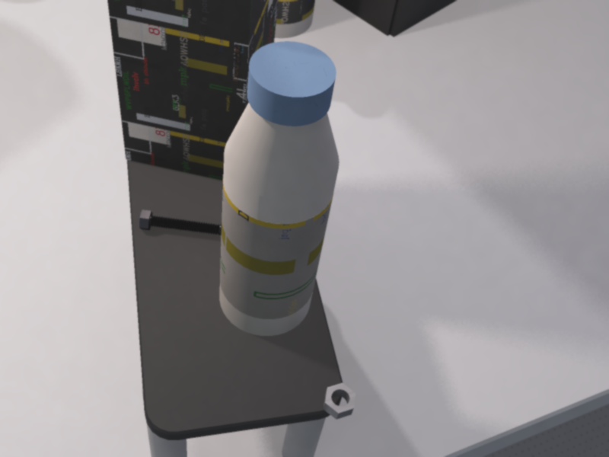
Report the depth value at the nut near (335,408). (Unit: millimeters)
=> 314 mm
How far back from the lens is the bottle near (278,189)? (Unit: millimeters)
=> 264 mm
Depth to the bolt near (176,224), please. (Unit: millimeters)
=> 370 mm
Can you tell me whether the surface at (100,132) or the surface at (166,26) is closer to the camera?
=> the surface at (166,26)
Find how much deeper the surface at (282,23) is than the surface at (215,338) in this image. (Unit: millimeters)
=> 303 mm
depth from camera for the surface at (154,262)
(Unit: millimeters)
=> 361 mm
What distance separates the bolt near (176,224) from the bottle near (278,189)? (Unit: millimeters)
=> 121 mm
